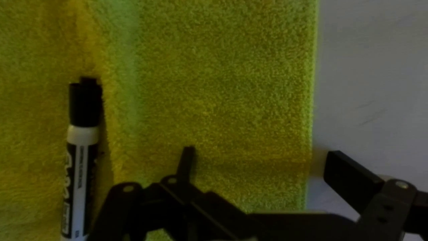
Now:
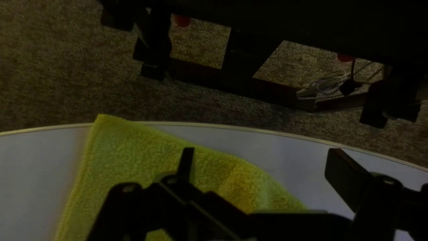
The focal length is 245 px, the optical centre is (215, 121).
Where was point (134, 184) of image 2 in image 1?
on the gripper
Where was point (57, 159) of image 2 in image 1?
out of view
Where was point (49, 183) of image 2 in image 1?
out of view
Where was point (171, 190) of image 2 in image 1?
on the gripper
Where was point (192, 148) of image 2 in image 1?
on the gripper
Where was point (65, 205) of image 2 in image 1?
out of view
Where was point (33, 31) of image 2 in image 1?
out of view
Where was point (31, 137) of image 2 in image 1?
out of view
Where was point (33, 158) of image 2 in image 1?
out of view
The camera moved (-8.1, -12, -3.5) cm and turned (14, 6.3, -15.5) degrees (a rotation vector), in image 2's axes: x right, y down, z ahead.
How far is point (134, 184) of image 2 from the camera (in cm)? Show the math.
In image 1: it moves with the camera, so can't triangulate
Depth ~ 10.9 cm
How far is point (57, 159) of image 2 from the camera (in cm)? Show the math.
In image 1: out of view, so can't triangulate
Depth ~ 18.4 cm
